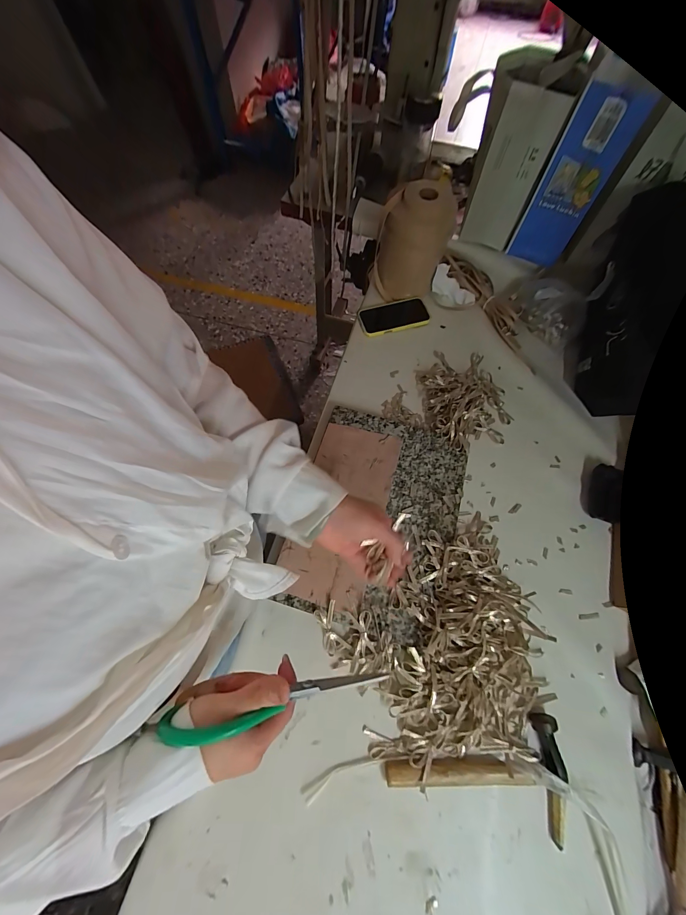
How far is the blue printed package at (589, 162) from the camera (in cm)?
63.1
